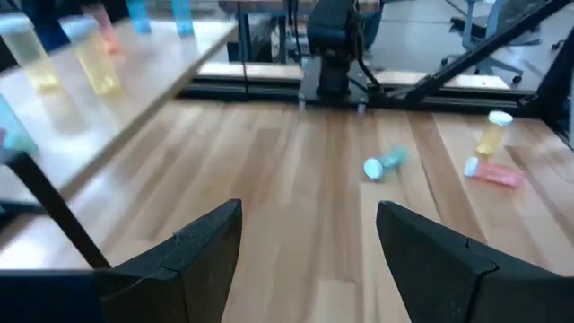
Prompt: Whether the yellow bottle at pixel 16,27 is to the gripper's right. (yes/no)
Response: No

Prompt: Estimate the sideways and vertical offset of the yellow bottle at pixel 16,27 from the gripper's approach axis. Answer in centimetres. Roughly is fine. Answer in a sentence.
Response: Go 24 cm left and 8 cm up.

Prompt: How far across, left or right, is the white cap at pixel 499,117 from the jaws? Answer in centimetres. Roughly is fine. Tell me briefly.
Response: 27 cm right.

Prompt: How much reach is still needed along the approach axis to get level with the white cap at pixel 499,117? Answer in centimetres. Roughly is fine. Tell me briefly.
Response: 29 cm forward.

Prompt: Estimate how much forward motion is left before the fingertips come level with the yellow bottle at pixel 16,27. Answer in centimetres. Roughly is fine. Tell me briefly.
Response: Approx. 17 cm.

